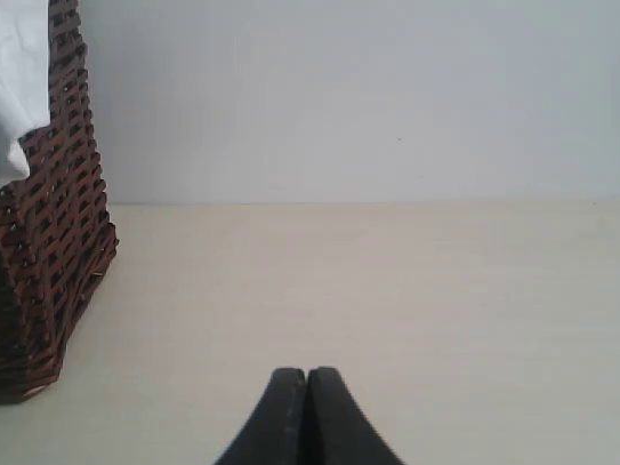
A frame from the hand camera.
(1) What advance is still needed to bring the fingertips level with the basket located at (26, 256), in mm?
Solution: 236 mm.
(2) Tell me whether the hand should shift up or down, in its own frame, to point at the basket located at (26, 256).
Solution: Down.
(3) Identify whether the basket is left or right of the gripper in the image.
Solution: Left.
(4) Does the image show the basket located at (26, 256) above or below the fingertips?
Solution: Above.
